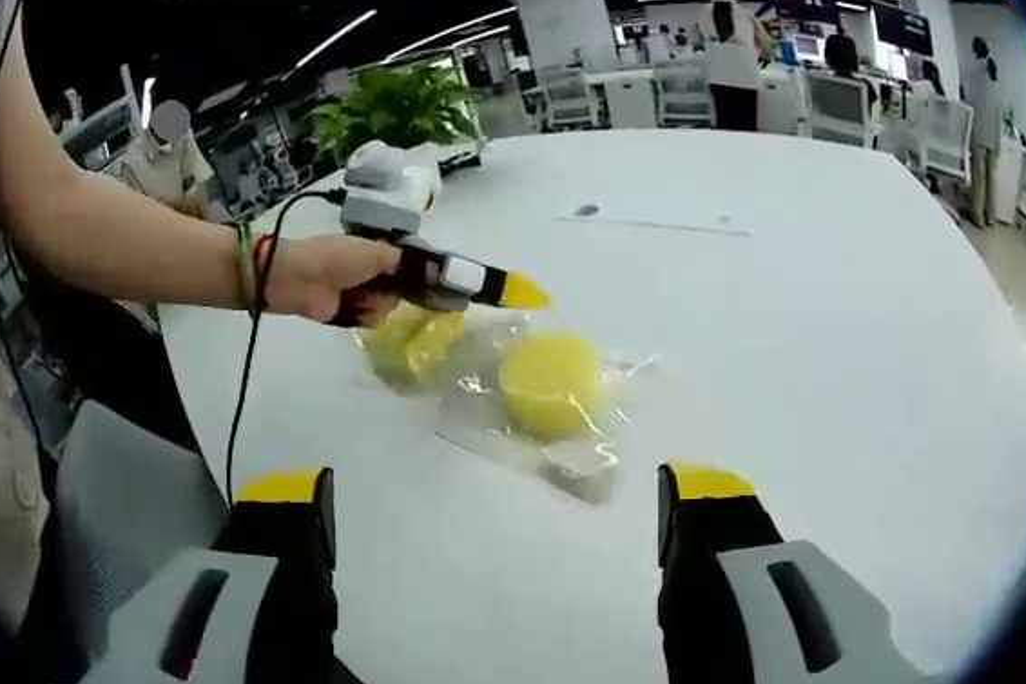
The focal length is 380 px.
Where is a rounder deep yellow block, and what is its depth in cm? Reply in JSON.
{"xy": [551, 374], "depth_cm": 26.7}
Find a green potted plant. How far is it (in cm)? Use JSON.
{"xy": [403, 109], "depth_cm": 70.9}
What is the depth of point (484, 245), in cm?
56.3
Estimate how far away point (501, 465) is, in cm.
25.9
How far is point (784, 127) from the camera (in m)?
2.025
